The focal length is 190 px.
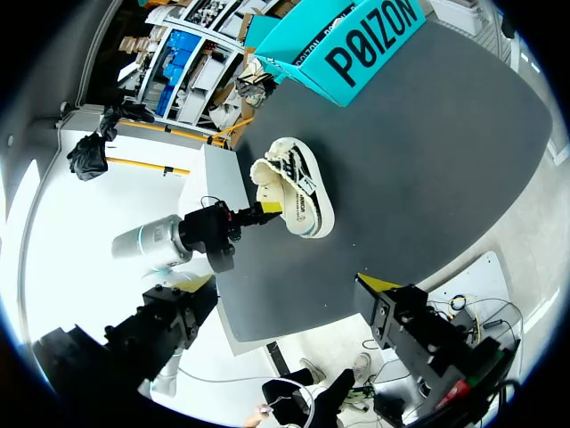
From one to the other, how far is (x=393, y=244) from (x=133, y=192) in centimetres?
203.3

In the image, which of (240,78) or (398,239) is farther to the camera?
(240,78)

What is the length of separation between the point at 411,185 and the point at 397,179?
2.9 centimetres

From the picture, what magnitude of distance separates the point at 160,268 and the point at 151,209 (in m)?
1.579

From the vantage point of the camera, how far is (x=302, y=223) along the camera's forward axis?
1.222 feet

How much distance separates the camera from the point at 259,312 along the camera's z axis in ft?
1.678

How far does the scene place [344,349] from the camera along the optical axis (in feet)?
3.418

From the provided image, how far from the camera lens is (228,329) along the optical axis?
963 millimetres

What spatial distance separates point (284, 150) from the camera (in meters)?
0.386

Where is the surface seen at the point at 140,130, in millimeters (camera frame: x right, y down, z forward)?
(-1752, -981, 1572)

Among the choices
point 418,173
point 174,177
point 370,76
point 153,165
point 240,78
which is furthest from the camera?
point 174,177

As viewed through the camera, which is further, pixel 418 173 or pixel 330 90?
pixel 330 90

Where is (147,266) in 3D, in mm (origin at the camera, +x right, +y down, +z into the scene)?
(-266, 102, 276)

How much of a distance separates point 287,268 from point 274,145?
0.963 feet

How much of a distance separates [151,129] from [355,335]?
9.469 ft

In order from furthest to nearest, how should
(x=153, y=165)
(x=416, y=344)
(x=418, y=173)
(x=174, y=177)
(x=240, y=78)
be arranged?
(x=174, y=177) → (x=240, y=78) → (x=153, y=165) → (x=418, y=173) → (x=416, y=344)

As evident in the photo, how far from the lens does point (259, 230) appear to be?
53.9 cm

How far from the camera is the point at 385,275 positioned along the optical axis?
0.913 feet

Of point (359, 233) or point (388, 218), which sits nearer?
point (388, 218)

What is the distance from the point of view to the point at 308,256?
40.3 centimetres

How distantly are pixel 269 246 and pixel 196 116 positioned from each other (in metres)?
2.273

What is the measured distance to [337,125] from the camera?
0.373 meters

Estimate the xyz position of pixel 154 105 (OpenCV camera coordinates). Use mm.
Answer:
(-1863, -1508, 1828)
